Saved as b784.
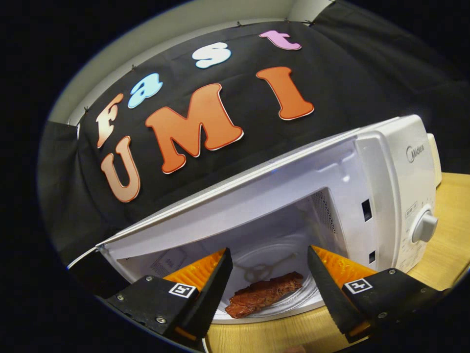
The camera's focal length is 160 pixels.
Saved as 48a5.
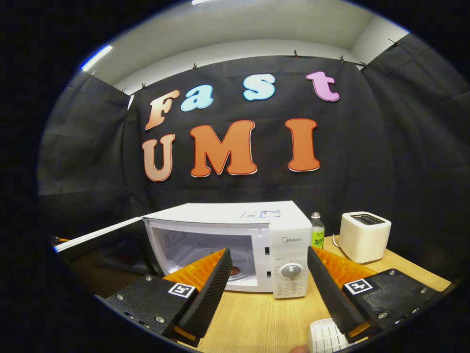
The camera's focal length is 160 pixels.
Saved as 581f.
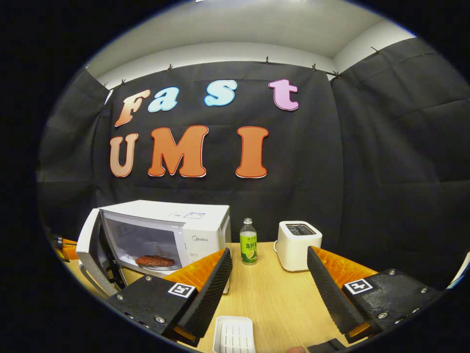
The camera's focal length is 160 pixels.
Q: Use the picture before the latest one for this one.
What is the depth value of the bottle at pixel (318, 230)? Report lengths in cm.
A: 41.8 cm
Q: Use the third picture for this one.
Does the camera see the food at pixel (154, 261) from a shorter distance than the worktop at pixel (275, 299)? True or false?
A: False
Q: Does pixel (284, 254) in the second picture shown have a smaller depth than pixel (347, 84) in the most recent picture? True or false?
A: True
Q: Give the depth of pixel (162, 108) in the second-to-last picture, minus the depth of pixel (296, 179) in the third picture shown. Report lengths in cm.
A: 14.0 cm
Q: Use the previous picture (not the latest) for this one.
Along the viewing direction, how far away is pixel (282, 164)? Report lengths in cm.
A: 70.6 cm
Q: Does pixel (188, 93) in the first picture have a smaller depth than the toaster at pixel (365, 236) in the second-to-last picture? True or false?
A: False
